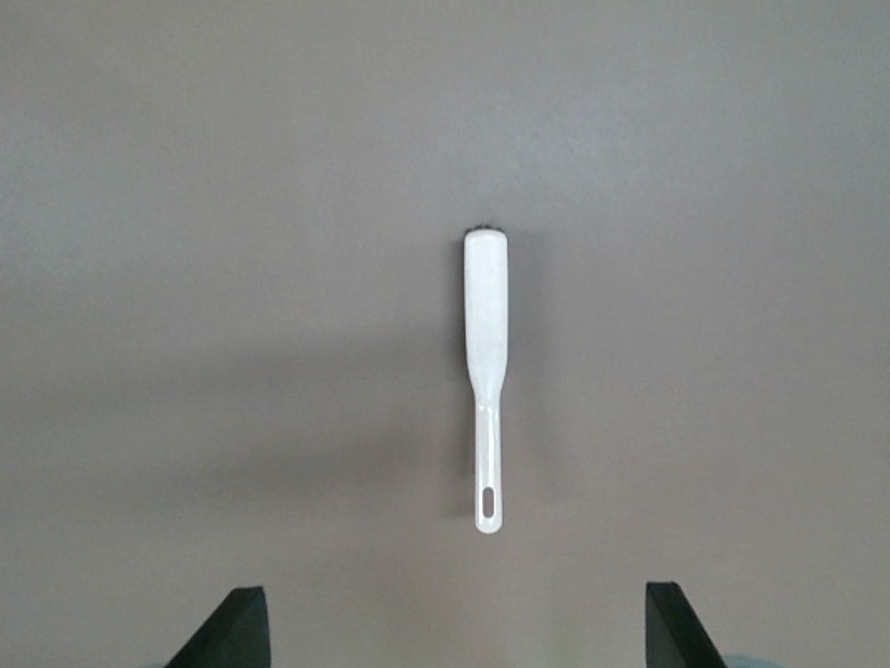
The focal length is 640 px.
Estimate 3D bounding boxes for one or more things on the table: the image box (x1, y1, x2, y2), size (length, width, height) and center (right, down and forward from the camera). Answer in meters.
white plastic brush: [464, 227, 509, 534]; [0.269, 0.038, 0.076]; [0.038, 0.039, 0.603] m

